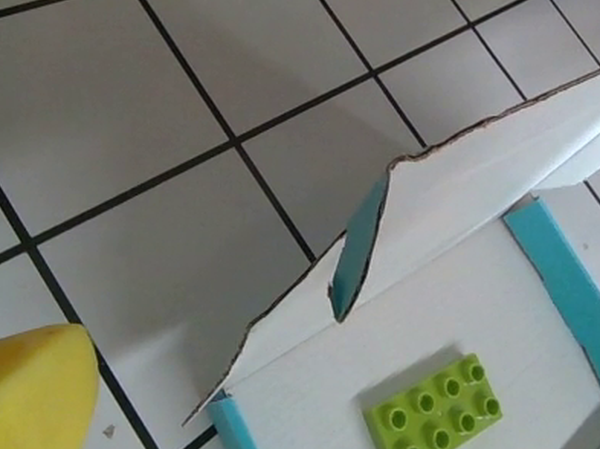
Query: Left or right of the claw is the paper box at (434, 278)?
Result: right
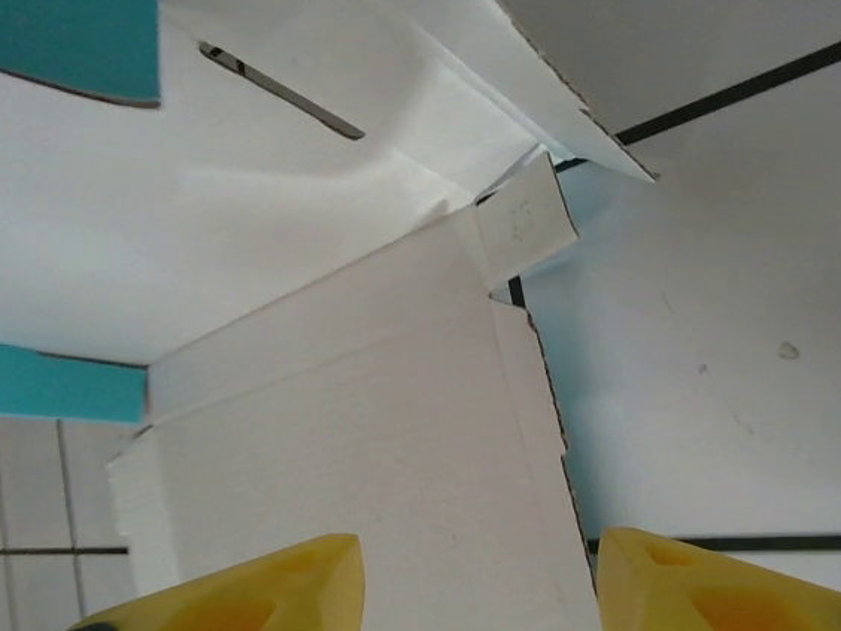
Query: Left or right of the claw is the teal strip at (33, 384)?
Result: left
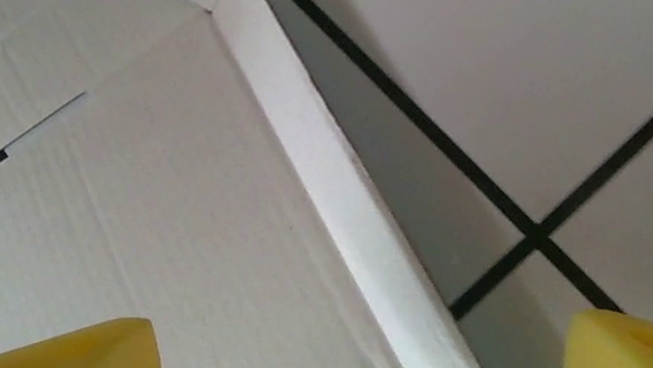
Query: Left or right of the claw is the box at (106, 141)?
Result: left
